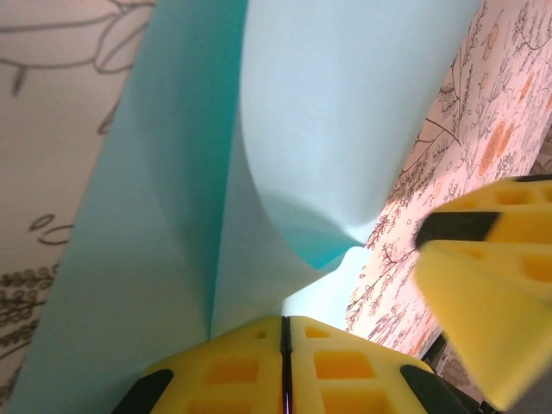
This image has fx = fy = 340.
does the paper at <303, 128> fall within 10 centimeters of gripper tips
yes

